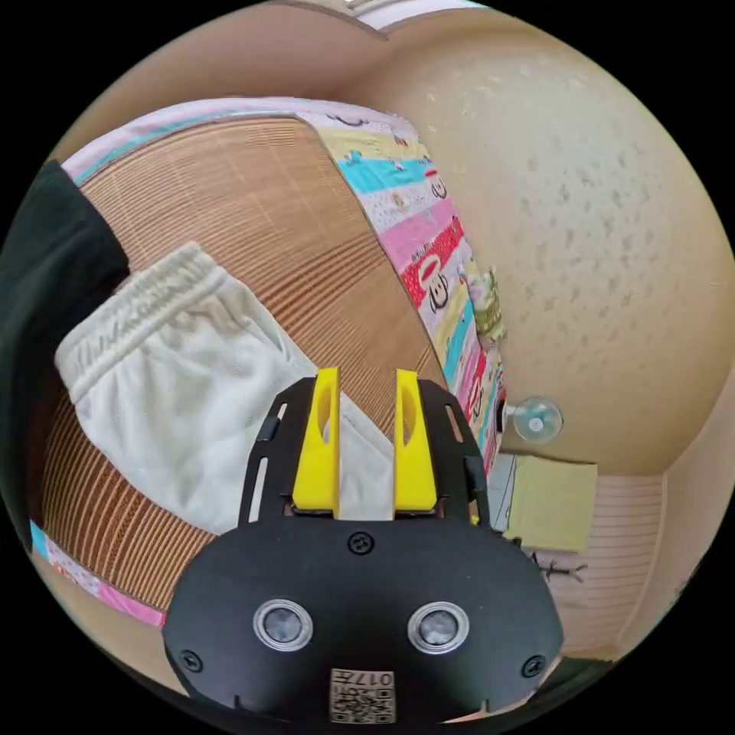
Q1. Need depth of the white pants at pixel 199,399 from the camera. (in centimetres) Format: JSON
A1. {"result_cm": 23.2}

Q2. For this image, is the spot at pixel 289,350 less than 20 centimeters away from the camera? Format: JSON
A2. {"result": false}

Q3. Checking: how far is the spot at pixel 533,230 from my camera right now (centimetres)? Format: JSON
A3. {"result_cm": 86.9}

Q4. Pick the nearer of the spot at pixel 282,364 and the spot at pixel 475,246. Format: JSON
A4. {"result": "spot at pixel 282,364"}

Q5. Estimate the distance between the camera and the spot at pixel 248,330. (in centimetres) Format: JSON
A5. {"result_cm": 29.7}

